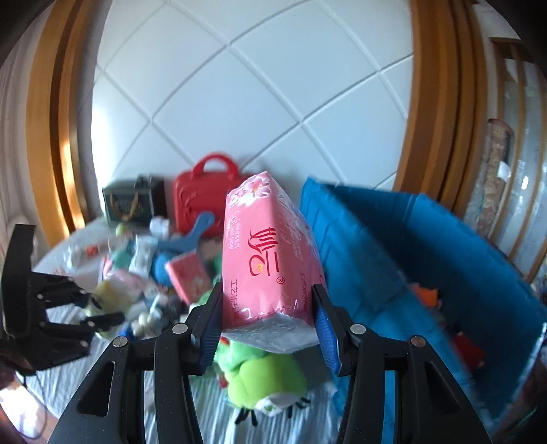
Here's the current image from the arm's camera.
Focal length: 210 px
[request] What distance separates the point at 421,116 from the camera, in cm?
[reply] 57.0 centimetres
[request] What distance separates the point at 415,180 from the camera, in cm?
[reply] 71.1 centimetres
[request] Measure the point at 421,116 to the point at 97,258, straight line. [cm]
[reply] 134.1 centimetres
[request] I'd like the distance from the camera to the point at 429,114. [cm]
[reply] 56.1 centimetres
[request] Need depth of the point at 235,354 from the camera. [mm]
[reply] 313 millimetres
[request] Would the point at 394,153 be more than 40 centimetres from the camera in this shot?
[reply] yes
